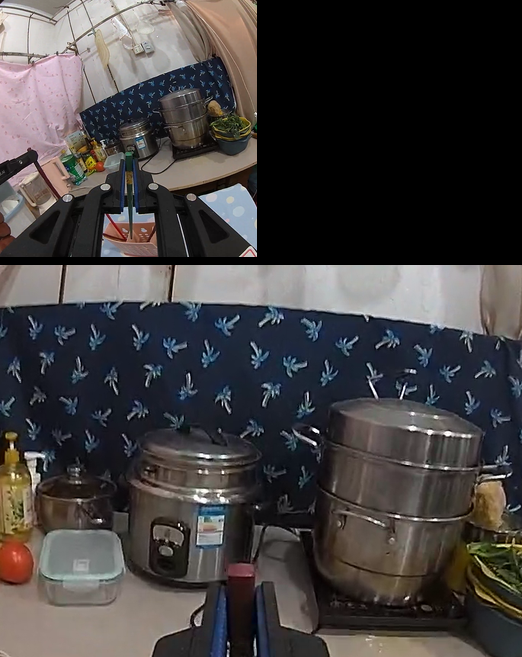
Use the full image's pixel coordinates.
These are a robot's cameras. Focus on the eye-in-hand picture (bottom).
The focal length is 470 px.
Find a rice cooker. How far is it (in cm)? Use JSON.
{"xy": [194, 505], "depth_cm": 79.2}
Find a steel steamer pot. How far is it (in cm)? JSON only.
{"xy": [400, 497], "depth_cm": 69.8}
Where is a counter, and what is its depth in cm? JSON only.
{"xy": [103, 649], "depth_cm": 64.6}
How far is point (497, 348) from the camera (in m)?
0.991
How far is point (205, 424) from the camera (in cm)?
106.1
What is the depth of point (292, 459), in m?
1.099
